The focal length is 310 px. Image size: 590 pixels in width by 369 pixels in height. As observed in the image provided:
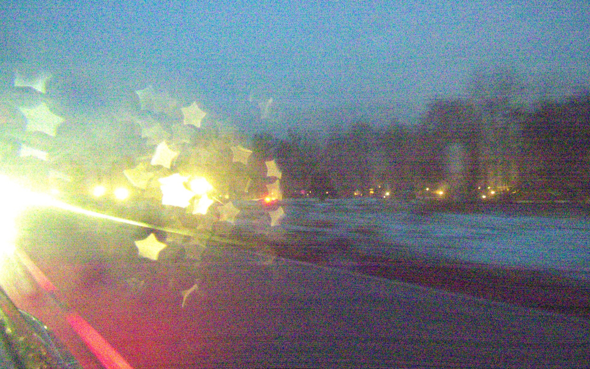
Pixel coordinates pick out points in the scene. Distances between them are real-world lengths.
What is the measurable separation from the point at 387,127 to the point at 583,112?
43387mm

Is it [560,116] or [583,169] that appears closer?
[560,116]

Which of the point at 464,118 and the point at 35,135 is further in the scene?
the point at 464,118

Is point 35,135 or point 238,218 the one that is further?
point 238,218

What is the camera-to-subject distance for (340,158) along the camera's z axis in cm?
6707

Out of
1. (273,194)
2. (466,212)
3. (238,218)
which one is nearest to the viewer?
(238,218)

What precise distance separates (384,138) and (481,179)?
36.9 metres

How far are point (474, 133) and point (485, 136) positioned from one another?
6.92 ft

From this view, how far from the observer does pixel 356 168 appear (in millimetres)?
70115

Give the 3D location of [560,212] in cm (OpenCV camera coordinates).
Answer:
(1326, 137, 1503)

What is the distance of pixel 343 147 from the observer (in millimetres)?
66855

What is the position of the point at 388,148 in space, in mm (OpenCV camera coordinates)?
(19403, -6733, 60432)

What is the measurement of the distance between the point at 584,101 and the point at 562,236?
74.8 feet

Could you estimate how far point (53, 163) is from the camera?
44917 millimetres

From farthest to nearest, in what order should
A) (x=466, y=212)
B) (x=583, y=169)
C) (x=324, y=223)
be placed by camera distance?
(x=583, y=169) → (x=466, y=212) → (x=324, y=223)

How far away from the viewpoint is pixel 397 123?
6049 centimetres

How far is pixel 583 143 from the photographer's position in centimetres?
2207

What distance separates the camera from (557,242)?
6313mm

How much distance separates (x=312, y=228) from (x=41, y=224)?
12733mm

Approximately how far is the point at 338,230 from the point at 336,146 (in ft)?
193

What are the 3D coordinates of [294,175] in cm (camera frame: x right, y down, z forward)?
(107, -208, 8000)

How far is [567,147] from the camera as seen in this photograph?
23.9m

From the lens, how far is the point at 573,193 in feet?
83.0
